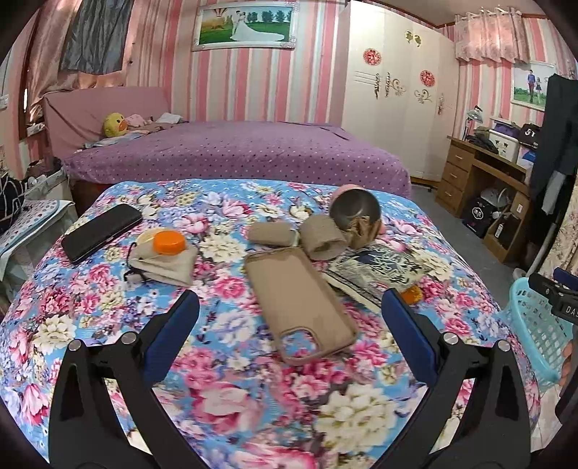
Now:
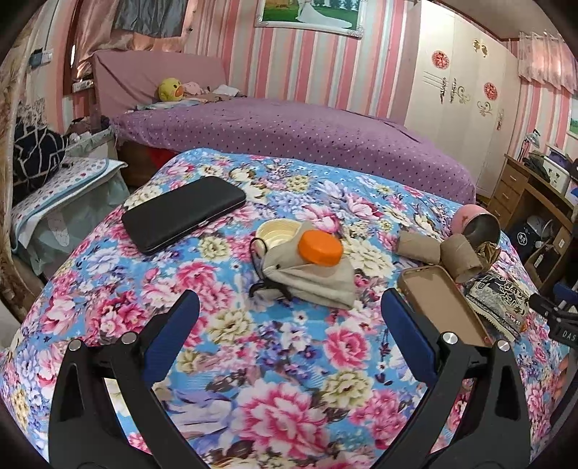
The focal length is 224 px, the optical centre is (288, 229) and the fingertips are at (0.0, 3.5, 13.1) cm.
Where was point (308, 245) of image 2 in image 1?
[156, 241]
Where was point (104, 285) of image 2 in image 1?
[49, 285]
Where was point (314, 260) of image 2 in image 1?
[161, 251]
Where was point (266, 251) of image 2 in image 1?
[138, 250]
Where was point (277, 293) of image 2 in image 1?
[139, 277]
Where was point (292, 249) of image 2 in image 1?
[150, 246]
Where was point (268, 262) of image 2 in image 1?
[132, 256]
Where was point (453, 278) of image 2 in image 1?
[308, 256]
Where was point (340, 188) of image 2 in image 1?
[221, 196]
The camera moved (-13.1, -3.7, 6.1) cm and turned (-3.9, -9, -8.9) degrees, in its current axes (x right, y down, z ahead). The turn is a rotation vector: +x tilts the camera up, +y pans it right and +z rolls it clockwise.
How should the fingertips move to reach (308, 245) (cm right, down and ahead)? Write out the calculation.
Same point in image 1: (156, 241)
Lens distortion: too large to triangulate
Depth by eye ~ 18.5 cm
Right of the camera = (x - centre x) * depth / focal length = (308 - 288) * 18.5 / 224 = 1.7 cm
Down from the camera = (y - centre y) * depth / focal length = (245 - 229) * 18.5 / 224 = 1.3 cm
Offset = (right, down, depth) - fingertips = (1.7, 1.3, 18.5) - (0.0, 3.5, 13.1) = (1.7, -2.2, 5.4) cm
Between the fingers? no
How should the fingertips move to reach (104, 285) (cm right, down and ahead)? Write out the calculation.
Same point in image 1: (49, 285)
Lens distortion: too large to triangulate
Depth by eye ~ 14.9 cm
Right of the camera ~ -16.9 cm
Down from the camera ~ 5.1 cm
Offset = (right, down, depth) - fingertips = (-16.9, 5.1, 14.9) - (0.0, 3.5, 13.1) = (-16.9, 1.6, 1.8) cm
Between the fingers? no
